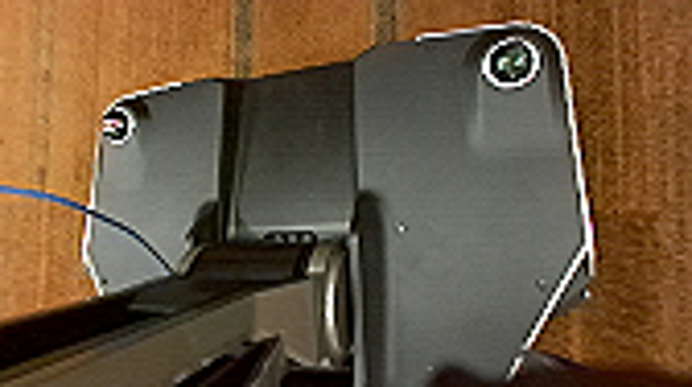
How far from the camera would you say the surface at (195, 356) is?
A) 195 mm
B) 381 mm
A
How far from the camera would you say the surface at (286, 133) is?
A) 494 mm
B) 255 mm
A
How far from the camera would you say the surface at (47, 335) is?
A) 205 mm
B) 97 mm
C) 46 mm
A
